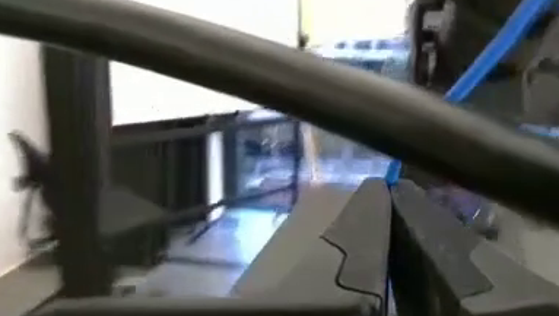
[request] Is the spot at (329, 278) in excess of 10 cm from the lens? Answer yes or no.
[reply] no
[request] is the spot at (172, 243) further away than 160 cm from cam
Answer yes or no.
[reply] yes
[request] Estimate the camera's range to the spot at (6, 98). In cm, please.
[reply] 271 cm
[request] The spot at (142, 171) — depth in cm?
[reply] 276 cm
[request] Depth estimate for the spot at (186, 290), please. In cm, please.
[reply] 263 cm
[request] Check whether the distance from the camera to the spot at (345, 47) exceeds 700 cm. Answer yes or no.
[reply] no
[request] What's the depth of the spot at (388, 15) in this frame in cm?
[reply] 299 cm
